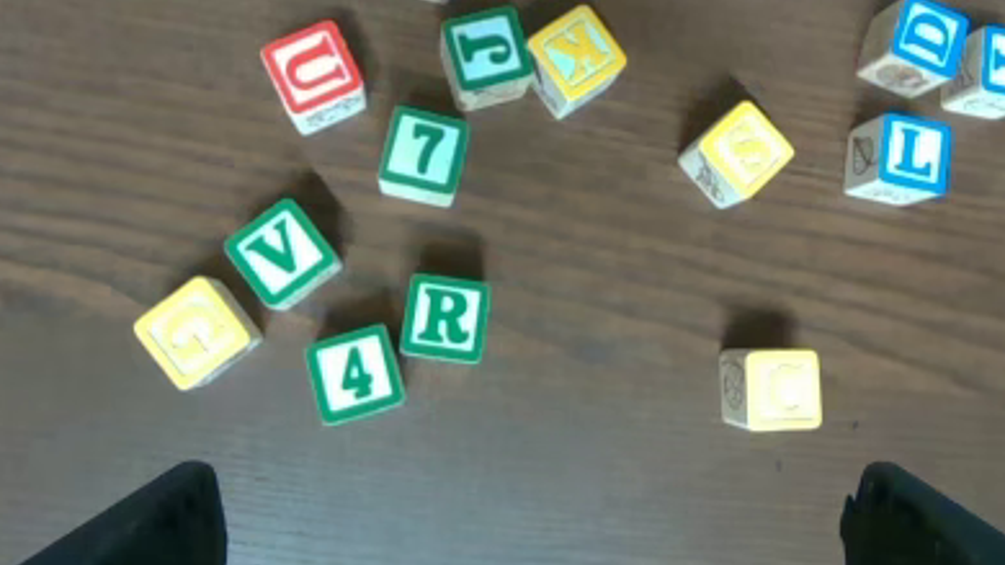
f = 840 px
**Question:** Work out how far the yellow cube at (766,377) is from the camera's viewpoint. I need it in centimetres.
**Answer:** 32.4cm

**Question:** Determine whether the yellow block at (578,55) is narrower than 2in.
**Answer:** yep

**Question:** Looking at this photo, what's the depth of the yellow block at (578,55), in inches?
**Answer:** 13.1in

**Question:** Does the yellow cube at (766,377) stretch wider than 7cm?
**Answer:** nope

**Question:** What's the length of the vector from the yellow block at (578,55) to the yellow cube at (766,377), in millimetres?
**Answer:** 145mm

